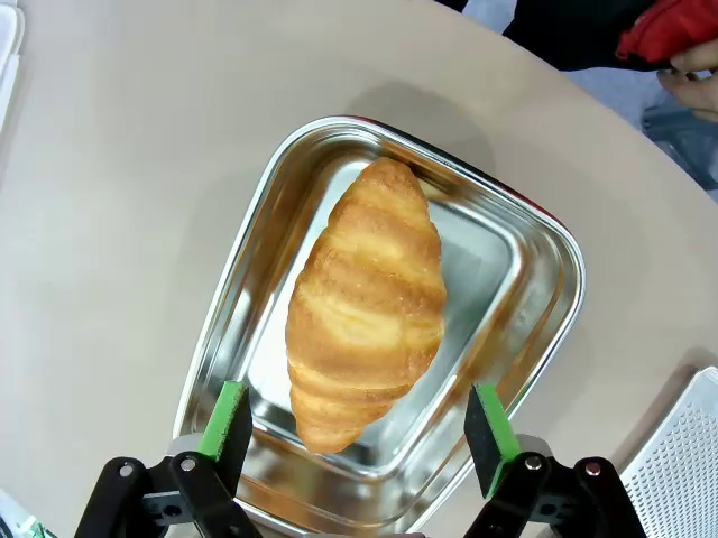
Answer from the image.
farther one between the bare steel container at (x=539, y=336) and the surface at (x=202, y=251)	the surface at (x=202, y=251)
